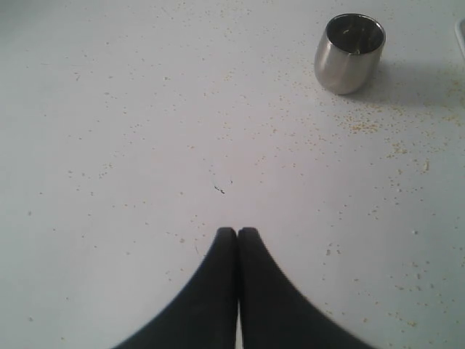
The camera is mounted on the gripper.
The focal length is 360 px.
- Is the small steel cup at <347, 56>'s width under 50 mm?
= No.
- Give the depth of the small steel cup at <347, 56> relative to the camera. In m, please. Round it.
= 0.39
